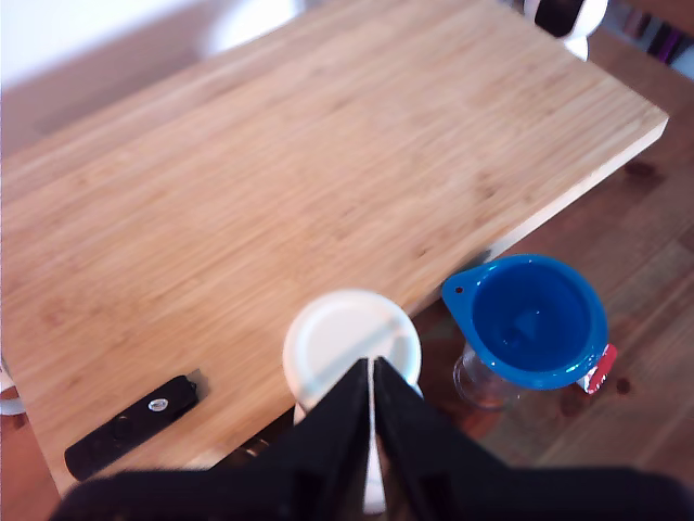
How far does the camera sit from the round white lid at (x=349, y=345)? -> roughly 16.0 cm
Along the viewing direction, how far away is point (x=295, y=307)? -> roughly 30.2 cm
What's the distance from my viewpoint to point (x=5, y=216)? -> roughly 33.1 cm
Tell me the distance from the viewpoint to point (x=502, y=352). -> roughly 29.3 cm
